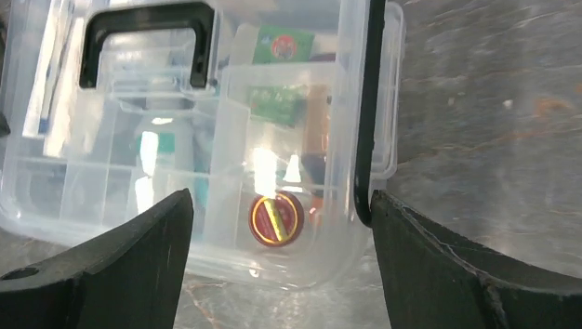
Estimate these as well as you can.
depth from camera for the surface at (39,31)
Measure in m.

About 0.228 meters.

depth from camera for the surface at (428,73)
Measure in m.

About 0.270 meters.

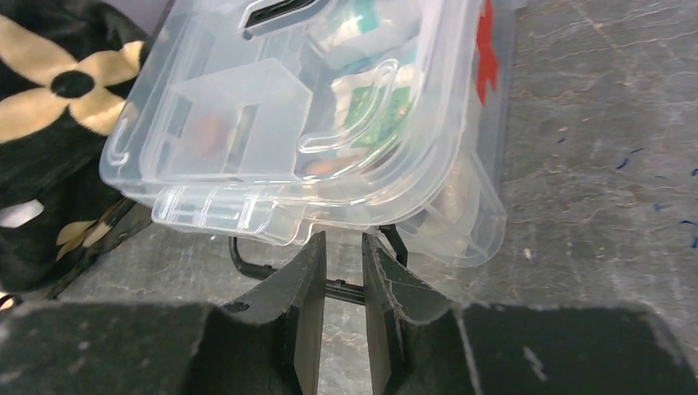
depth from camera for the surface at (309,341)
Measure in m.

About 0.085 meters.

depth from camera for the surface at (206,295)
Measure in m.

About 0.319 meters.

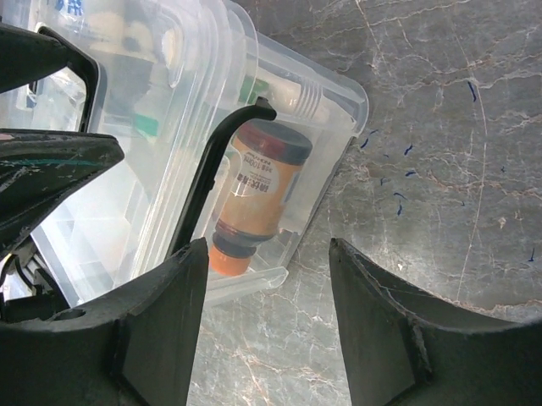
depth from camera for the surface at (69,114)
Measure in m.

About 0.192 meters.

depth from camera for the surface at (390,253)
Measure in m.

About 0.215 meters.

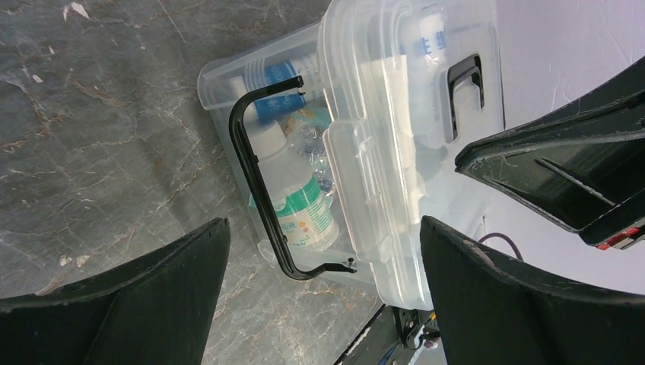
depth from camera for the surface at (68,199)
Measure in m.

About 0.164 meters.

depth from camera for the surface at (132,305)
Measure in m.

About 0.074 meters.

